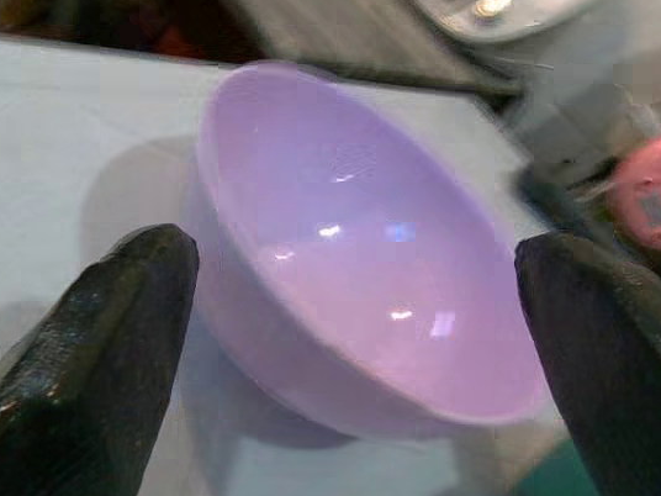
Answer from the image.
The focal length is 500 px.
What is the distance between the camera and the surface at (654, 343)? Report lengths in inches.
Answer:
2.4
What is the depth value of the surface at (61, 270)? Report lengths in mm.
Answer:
151
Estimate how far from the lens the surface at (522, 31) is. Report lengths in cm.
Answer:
64.7
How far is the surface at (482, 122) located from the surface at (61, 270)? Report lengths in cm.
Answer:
50.3
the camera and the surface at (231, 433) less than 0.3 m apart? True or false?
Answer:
true
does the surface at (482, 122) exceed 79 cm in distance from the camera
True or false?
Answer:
false
